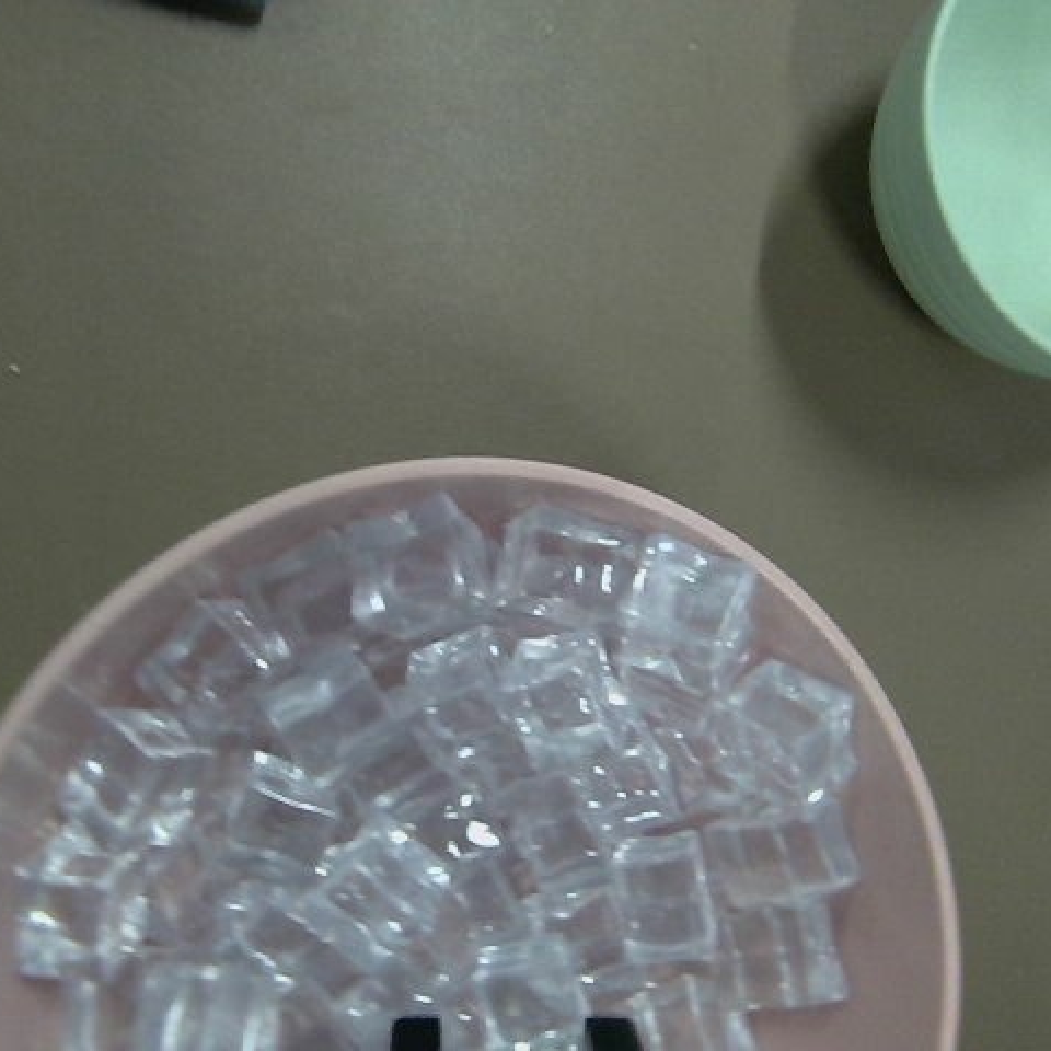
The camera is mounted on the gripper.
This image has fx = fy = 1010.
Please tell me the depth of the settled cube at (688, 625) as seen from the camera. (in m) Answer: 0.203 m
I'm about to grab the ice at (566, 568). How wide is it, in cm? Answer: 2.7 cm
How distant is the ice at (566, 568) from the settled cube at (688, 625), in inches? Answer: 1.1 in
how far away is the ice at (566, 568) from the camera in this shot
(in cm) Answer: 21.2 cm
